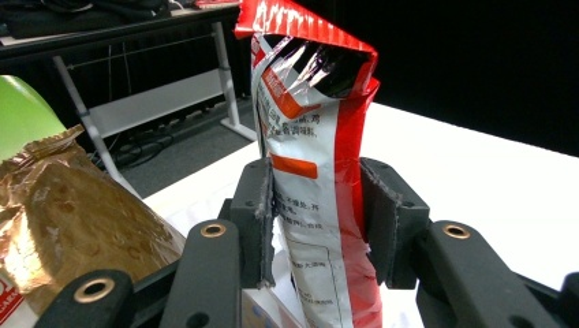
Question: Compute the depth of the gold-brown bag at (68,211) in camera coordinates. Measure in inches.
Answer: ~3.6 inches

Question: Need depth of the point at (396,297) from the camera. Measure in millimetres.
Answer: ~229 millimetres

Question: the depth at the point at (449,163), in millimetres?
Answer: ~362 millimetres

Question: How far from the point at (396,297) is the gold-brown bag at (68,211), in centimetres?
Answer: ~22.3 centimetres

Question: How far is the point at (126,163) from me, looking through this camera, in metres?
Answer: ~1.644 metres

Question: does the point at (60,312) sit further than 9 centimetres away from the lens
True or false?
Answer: False

